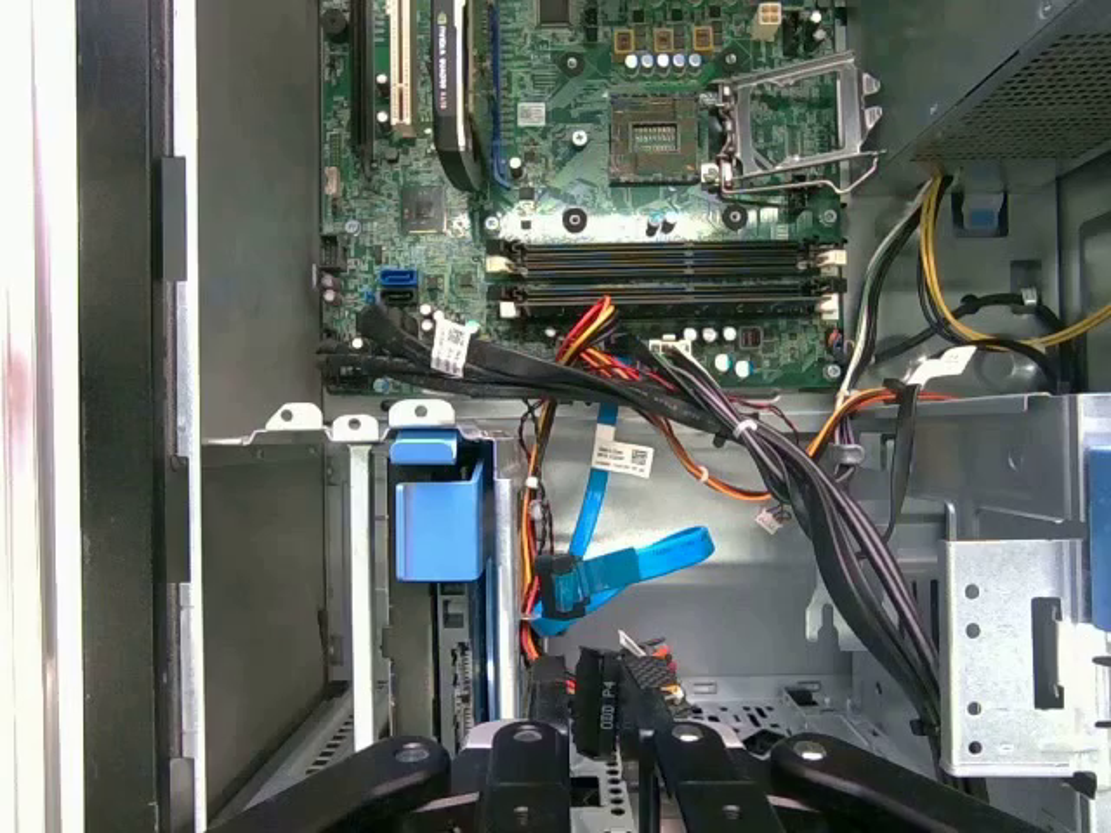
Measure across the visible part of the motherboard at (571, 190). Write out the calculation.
True size ~ 24.4 cm
Edge pixels: (321, 186), (842, 196)
Size in pixels = sqrt((842 - 321)**2 + (196 - 186)**2) = 521 px
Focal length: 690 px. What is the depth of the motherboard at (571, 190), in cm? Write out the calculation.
Depth = focal length * true size / size in pixels = 690 * 24.4 / 521 = 32.3 cm
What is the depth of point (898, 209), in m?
0.33
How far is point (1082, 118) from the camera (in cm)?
25.5
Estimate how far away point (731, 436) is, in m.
0.26
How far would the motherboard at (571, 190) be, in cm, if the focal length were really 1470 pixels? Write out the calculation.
Depth = focal length * true size / size in pixels = 1470 * 24.4 / 521 = 68.8 cm
